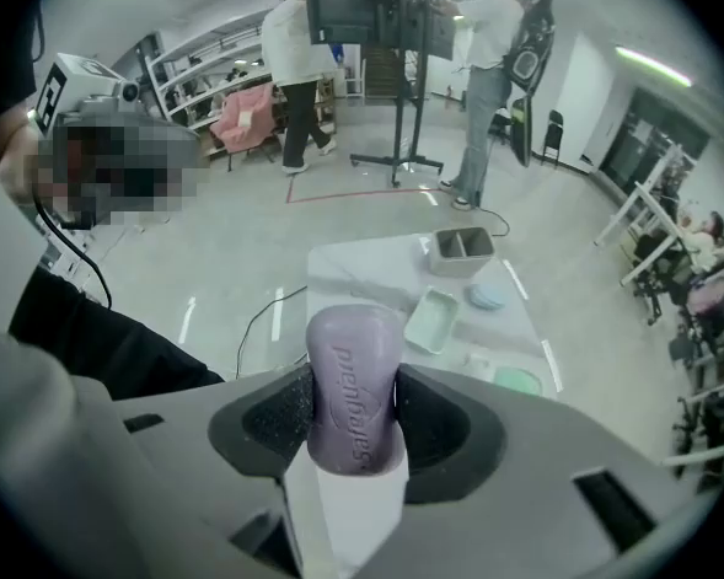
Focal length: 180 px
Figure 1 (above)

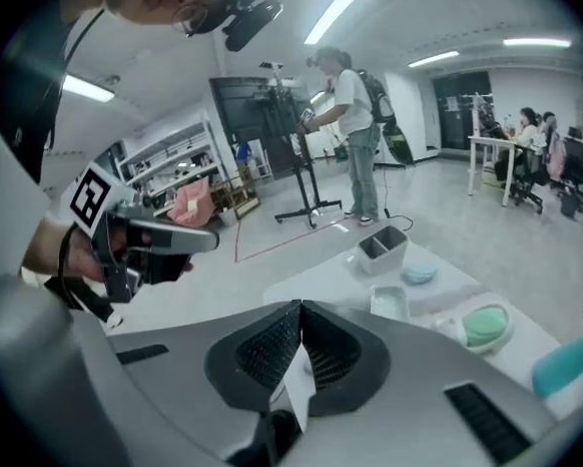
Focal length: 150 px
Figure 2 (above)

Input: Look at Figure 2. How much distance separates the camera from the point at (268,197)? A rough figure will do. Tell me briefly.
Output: 335cm, roughly.
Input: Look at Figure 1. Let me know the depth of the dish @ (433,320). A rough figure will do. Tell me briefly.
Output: About 37cm.
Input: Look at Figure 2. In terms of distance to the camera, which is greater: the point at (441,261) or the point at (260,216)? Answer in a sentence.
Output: That would be the point at (260,216).
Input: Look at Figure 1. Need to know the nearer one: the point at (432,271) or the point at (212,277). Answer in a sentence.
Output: The point at (432,271) is the nearer one.
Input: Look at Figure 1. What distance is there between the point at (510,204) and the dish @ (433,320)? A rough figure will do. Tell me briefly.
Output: Estimated: 166cm.
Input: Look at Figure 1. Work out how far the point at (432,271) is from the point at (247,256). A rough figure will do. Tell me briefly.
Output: Best guess: 110cm.
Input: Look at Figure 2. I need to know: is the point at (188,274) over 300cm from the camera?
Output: No
